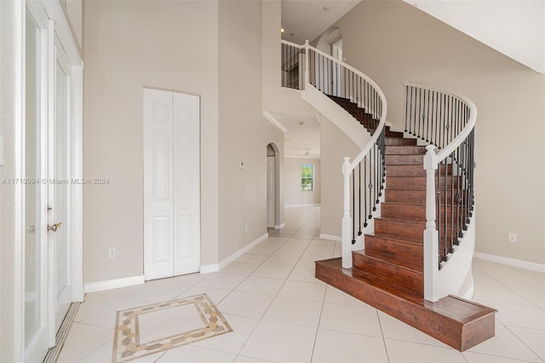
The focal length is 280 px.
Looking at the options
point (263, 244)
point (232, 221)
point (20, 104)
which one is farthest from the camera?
point (263, 244)

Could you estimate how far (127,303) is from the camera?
2.84 m

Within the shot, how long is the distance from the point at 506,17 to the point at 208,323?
378cm

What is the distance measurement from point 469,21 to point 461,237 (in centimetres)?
205

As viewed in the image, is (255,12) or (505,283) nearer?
(505,283)

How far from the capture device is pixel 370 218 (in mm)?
3561

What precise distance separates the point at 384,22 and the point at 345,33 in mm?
1297

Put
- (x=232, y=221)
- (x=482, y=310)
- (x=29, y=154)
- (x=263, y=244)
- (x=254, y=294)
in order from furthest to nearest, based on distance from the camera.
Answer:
(x=263, y=244) > (x=232, y=221) > (x=254, y=294) > (x=482, y=310) > (x=29, y=154)

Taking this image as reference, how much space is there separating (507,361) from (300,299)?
168 centimetres

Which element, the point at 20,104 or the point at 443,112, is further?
the point at 443,112

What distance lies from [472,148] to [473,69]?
2230mm

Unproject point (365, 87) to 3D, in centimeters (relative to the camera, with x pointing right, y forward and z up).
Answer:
(208, 616, 210)

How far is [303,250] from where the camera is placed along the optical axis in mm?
5070

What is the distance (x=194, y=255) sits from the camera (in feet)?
12.3

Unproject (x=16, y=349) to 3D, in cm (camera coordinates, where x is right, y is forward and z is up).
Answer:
(-131, 142, -86)

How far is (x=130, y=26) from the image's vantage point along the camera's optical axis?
10.9ft

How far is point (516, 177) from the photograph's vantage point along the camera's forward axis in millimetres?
4027

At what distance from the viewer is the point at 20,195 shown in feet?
4.69

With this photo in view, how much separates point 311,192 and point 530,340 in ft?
39.7

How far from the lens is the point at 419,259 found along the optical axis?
109 inches

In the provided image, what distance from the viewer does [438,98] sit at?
482 cm

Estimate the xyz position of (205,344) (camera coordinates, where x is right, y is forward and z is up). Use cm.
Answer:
(-51, 213, -125)
